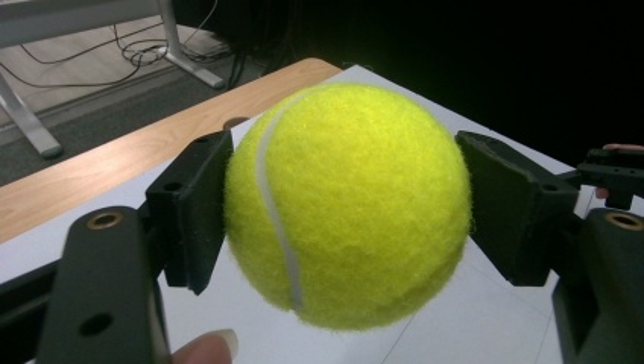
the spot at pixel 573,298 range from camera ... 0.07 m.
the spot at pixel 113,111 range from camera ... 1.56 m.
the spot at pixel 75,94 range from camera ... 1.61 m.
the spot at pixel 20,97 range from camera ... 1.54 m.
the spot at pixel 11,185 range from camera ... 0.35 m.
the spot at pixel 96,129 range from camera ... 1.45 m.
